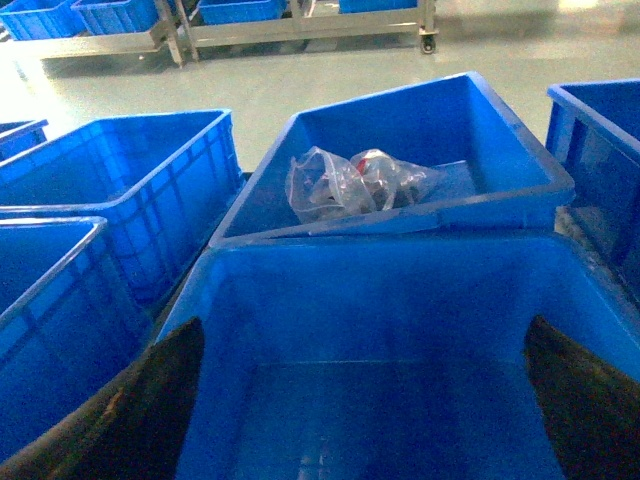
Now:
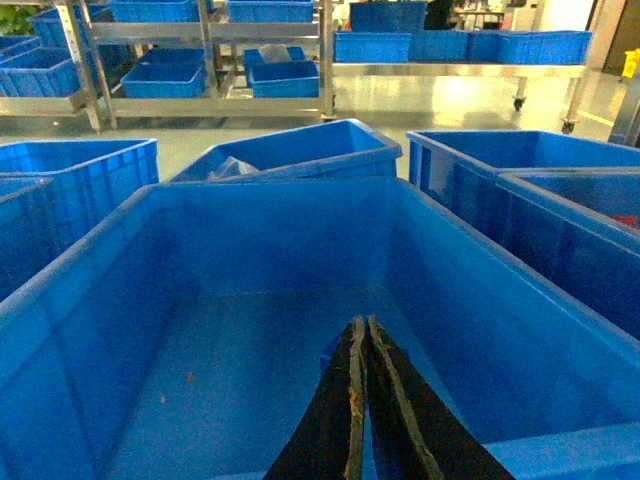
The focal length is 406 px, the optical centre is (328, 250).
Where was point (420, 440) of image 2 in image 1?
on the gripper
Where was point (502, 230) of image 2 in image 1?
out of view
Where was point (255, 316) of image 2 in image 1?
[349, 407]
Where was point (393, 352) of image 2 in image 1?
on the gripper
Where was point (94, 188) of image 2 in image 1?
[160, 202]
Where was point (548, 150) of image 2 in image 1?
out of view
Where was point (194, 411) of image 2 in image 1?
out of view
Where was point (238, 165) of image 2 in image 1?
[323, 158]
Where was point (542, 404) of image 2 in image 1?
out of view
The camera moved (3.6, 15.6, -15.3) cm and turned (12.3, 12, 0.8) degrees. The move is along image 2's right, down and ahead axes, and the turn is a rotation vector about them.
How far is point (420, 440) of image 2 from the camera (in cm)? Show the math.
Same point in image 1: it moves with the camera, so can't triangulate
Depth ~ 6.6 cm
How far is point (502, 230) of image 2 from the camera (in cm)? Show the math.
Same point in image 1: out of view, so can't triangulate
Depth ~ 52.8 cm
